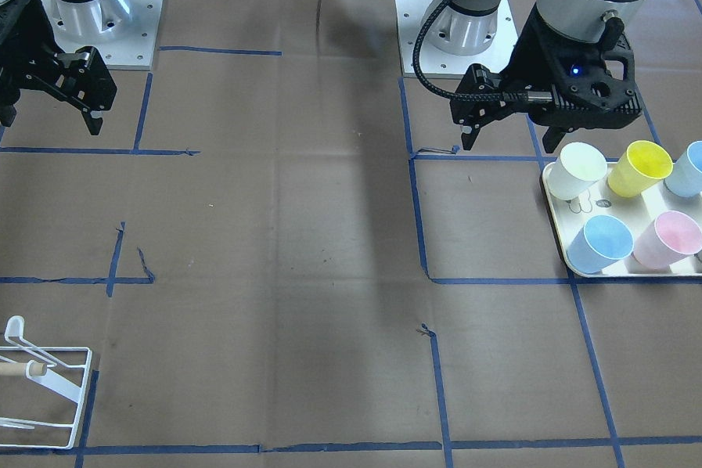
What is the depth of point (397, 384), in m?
0.785
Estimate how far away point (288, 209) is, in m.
0.917
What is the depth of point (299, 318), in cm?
82.6
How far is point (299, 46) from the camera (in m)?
1.107
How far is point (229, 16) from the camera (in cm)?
114.2
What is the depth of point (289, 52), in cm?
109.7
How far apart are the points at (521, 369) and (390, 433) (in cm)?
21.9
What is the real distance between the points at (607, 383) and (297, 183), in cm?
56.7
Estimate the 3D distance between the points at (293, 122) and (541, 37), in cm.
59.2
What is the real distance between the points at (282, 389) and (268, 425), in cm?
5.1
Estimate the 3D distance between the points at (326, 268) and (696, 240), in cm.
57.4
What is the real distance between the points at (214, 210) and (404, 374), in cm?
39.7
